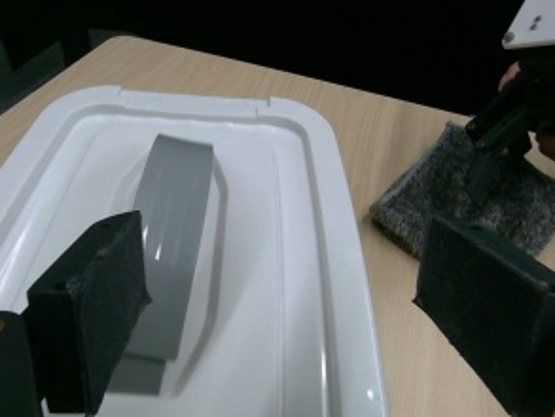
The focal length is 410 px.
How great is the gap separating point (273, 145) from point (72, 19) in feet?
4.95

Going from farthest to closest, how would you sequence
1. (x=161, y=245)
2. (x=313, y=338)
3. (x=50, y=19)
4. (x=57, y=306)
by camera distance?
(x=50, y=19)
(x=313, y=338)
(x=161, y=245)
(x=57, y=306)

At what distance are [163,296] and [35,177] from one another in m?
0.11

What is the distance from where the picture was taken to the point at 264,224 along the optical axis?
19.2 centimetres

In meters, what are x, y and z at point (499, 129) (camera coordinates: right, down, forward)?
(0.175, -0.062, 0.339)

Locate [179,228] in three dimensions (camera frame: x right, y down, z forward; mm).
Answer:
(-34, 7, 139)

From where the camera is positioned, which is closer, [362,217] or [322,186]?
[322,186]

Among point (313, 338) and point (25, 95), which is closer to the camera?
point (313, 338)

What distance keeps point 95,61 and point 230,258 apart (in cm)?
46.1

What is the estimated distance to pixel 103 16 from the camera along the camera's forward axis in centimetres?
137.8

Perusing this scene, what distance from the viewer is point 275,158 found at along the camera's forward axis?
0.745 feet

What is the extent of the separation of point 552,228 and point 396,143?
0.17m

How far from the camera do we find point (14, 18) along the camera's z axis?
128.6cm

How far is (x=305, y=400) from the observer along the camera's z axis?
0.14m

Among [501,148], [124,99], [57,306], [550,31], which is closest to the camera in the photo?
[57,306]

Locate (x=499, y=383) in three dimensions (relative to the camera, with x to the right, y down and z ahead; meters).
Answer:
(0.041, 0.032, 0.078)

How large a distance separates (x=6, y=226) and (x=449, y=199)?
1.132ft

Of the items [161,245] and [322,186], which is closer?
[161,245]

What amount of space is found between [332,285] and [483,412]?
185 mm

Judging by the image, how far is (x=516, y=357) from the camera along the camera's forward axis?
74 millimetres

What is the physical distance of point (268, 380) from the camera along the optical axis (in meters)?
0.14

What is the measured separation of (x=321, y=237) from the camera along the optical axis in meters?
0.19

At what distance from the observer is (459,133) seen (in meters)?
0.43
